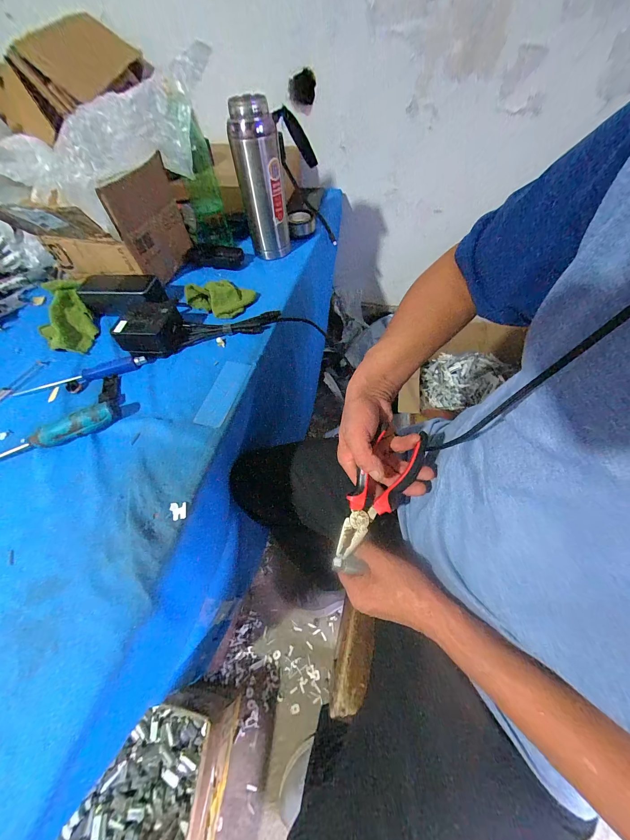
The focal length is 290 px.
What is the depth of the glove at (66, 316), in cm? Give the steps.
Opposite edges: (69, 280), (69, 352)
True size ≈ 12.4 cm
Apparent size = 352 - 280 = 72 px
Distance from the camera = focal length · true size / apparent size = 290 · 12.4 / 72 = 49.9 cm
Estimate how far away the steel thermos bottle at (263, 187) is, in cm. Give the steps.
Opposite edges: (245, 93), (273, 260)
True size ≈ 29.9 cm
Apparent size = √((273 - 245)² + (260 - 93)²) = 169 px
Distance from the camera = focal length · true size / apparent size = 290 · 29.9 / 169 = 51.3 cm
